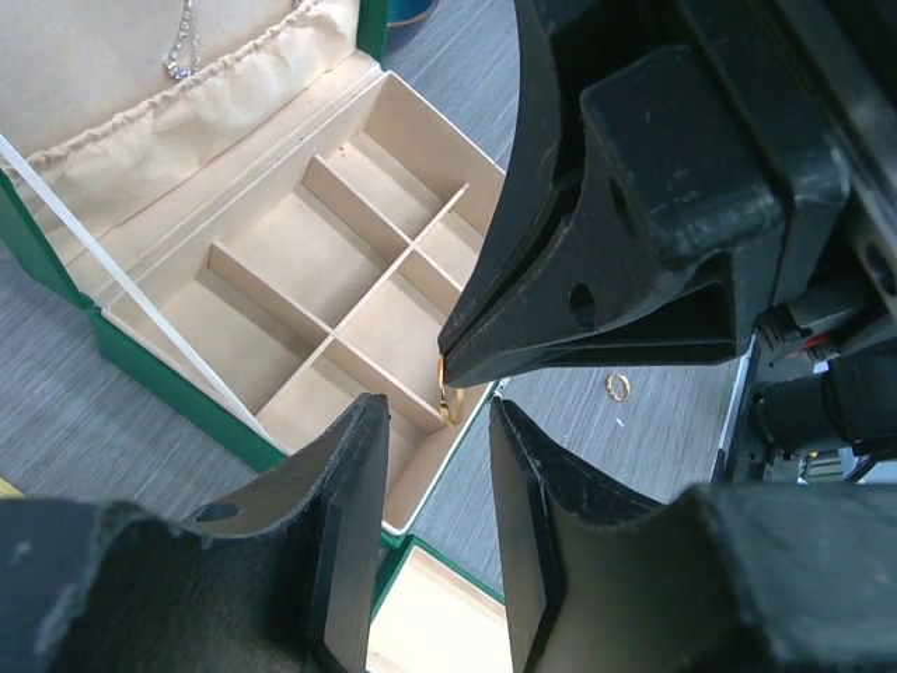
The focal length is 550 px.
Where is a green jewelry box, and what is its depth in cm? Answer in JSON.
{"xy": [288, 213], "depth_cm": 34.1}
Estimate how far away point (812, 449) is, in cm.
44.3
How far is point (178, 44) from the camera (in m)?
0.220
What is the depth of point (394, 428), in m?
0.328
